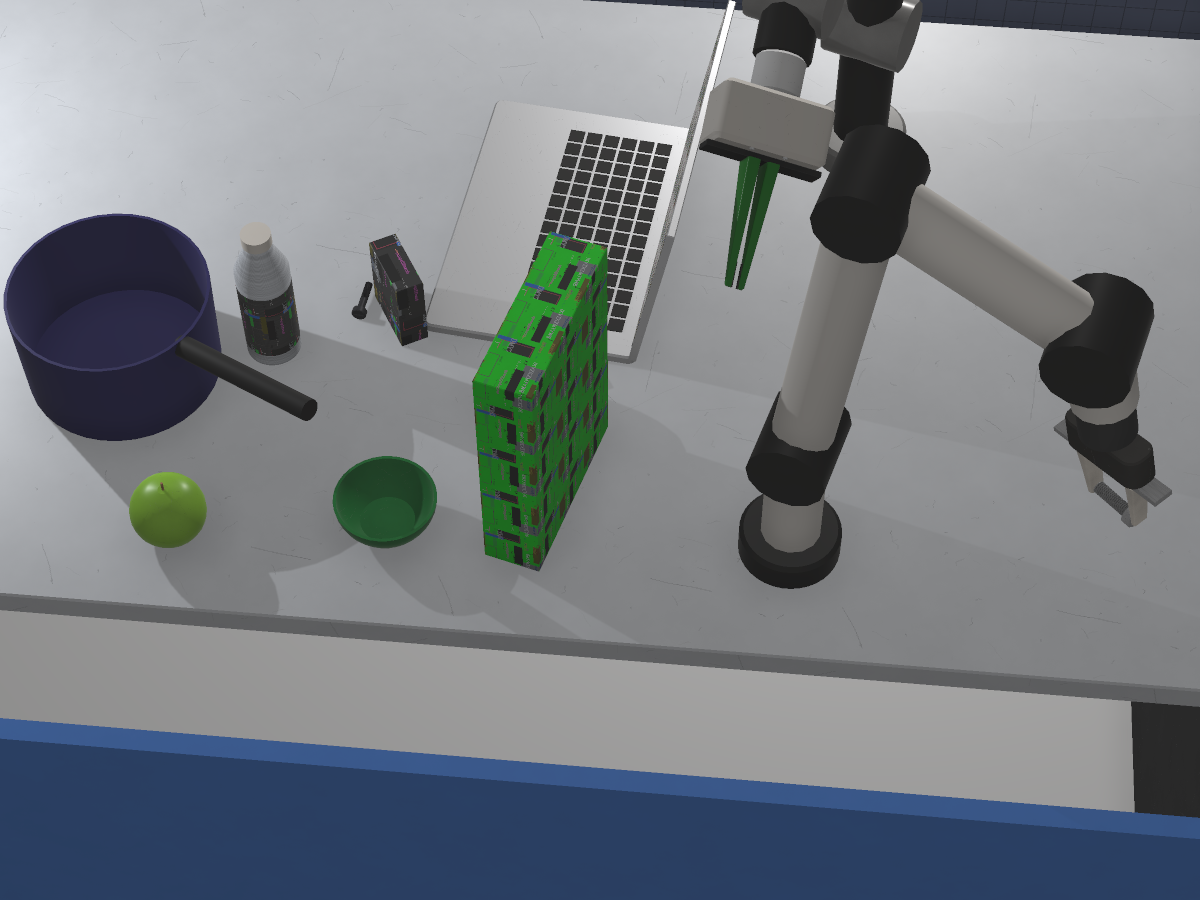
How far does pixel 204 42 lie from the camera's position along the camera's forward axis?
2.814 meters

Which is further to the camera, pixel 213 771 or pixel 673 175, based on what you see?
pixel 673 175

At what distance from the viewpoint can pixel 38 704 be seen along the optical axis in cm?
302.6

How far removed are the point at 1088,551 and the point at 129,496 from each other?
3.033ft

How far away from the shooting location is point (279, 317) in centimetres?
248.7

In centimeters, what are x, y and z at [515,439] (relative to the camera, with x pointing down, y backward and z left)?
(-0.9, -223.3, 7.5)

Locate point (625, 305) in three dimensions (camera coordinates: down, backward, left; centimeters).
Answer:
(-14.7, -257.0, -2.6)

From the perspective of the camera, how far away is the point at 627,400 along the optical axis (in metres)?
2.514

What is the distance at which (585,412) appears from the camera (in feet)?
7.819

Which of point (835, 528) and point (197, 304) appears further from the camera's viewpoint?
point (197, 304)

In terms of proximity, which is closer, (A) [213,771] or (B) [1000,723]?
(A) [213,771]

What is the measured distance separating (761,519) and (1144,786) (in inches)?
29.55

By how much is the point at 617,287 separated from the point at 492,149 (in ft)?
0.769

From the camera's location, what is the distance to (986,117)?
8.992 ft

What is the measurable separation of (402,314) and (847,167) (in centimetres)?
68.6

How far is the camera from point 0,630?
3.089m

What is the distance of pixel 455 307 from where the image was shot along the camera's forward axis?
2.570 metres
